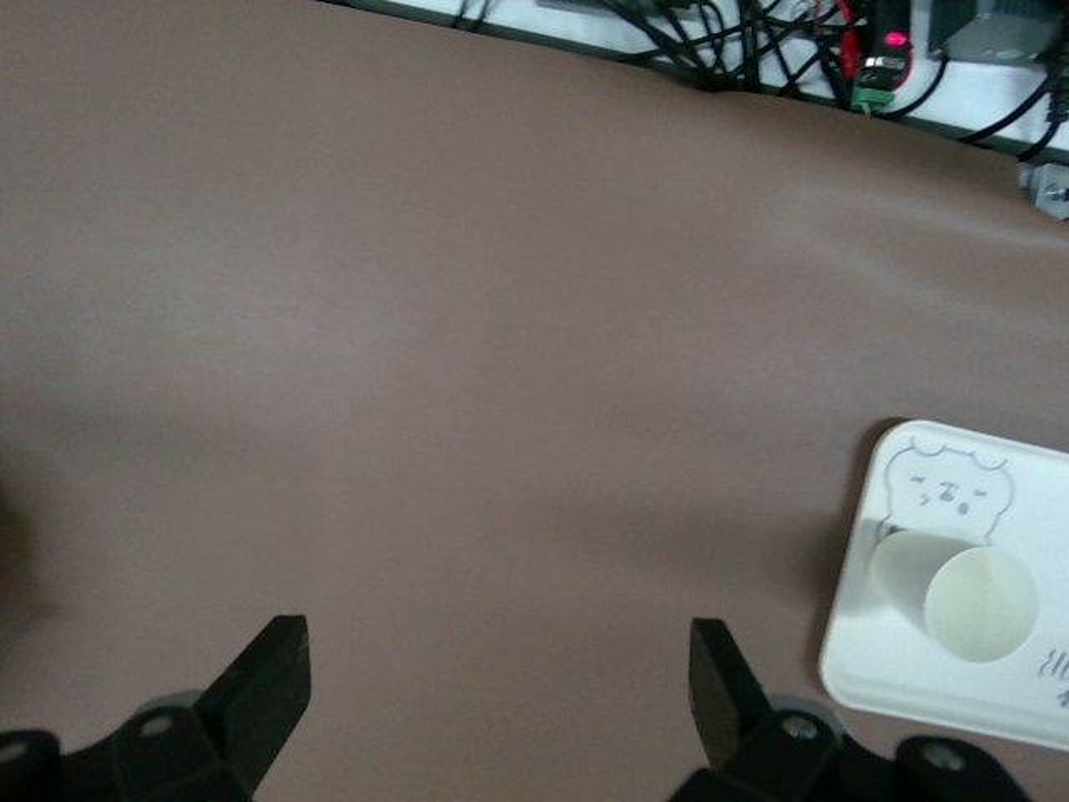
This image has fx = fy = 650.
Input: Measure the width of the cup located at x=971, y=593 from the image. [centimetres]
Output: 6.7 centimetres or so.
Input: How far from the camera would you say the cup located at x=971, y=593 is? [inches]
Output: 16.0 inches.
